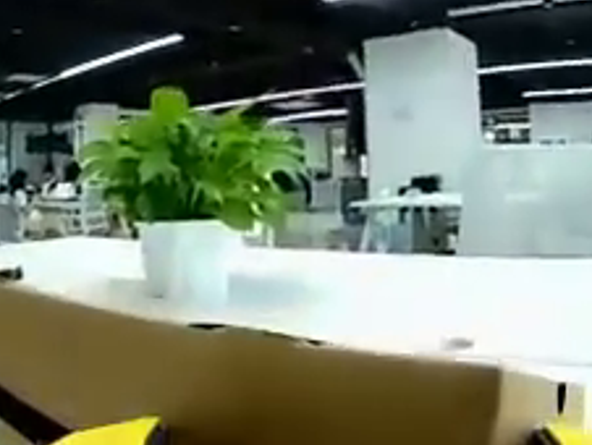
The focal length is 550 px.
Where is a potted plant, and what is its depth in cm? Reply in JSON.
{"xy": [192, 174], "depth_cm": 79.1}
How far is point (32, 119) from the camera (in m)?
5.12
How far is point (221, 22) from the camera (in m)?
4.84
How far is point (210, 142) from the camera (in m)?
0.82
